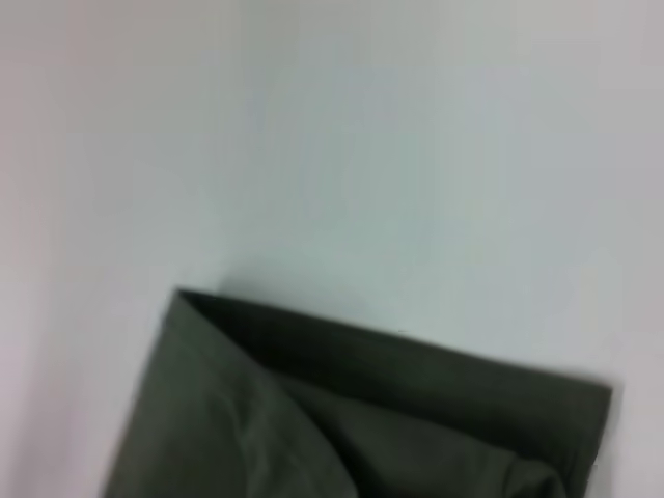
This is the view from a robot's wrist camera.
Work out how far the spot at pixel (361, 16) is from the camera's viewpoint.
A: 34 centimeters
B: 18 centimeters
Answer:
A
is the spot at pixel (647, 213) nearer to camera compared to the spot at pixel (497, 30)
A: No
B: Yes
Answer:
B
If I'm looking through this camera, how far away is the spot at pixel (14, 452)?
A: 40 centimeters
B: 65 centimeters
C: 108 centimeters
Answer:
A
Report the point-to-point distance between the spot at pixel (324, 234) and the spot at pixel (497, 30).
A: 4 centimeters
B: 13 centimeters
C: 7 centimeters
Answer:
B
More than 70 centimeters between the camera and the spot at pixel (190, 469)?
A: Yes
B: No
Answer:
B
What's the spatial distance between the spot at pixel (607, 257) and the spot at pixel (361, 16)?
A: 18 centimeters
B: 39 centimeters
Answer:
A
The spot at pixel (607, 257) — depth?
A: 59 centimeters
B: 26 centimeters
C: 39 centimeters
Answer:
B
Are the camera and the spot at pixel (324, 234) separated by more than 54 centimeters?
A: No
B: Yes
Answer:
A
